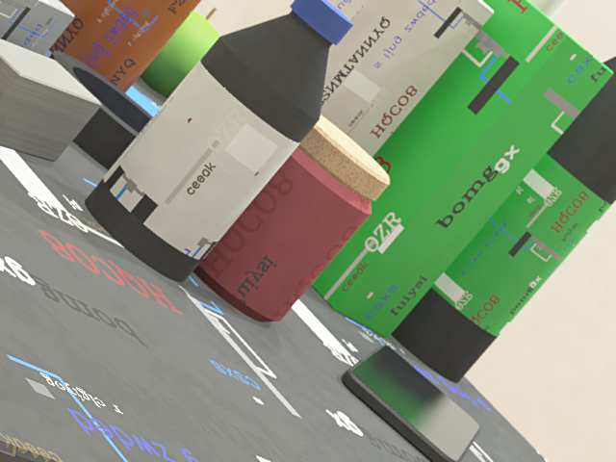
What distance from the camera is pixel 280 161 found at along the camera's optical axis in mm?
1131

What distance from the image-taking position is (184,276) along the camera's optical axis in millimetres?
1142

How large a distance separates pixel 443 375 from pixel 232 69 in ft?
1.355

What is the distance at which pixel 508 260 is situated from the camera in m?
1.447

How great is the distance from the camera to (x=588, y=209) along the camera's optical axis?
1.448 meters

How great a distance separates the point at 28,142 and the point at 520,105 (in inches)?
13.97

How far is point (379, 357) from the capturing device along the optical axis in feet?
4.306

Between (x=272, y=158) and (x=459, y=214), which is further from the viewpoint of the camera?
(x=459, y=214)

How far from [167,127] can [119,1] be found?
0.771 ft

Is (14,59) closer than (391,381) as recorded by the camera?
Yes

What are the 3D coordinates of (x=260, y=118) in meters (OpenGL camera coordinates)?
(-0.023, 0.054, -1.109)

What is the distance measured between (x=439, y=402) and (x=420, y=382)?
19mm

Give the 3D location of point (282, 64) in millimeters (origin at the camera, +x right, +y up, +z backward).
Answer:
(-12, 80, -1111)

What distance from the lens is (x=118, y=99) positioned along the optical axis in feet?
4.377

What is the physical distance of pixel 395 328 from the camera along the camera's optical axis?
1.432m

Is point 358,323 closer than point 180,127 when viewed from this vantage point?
No

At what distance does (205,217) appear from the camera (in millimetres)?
1122
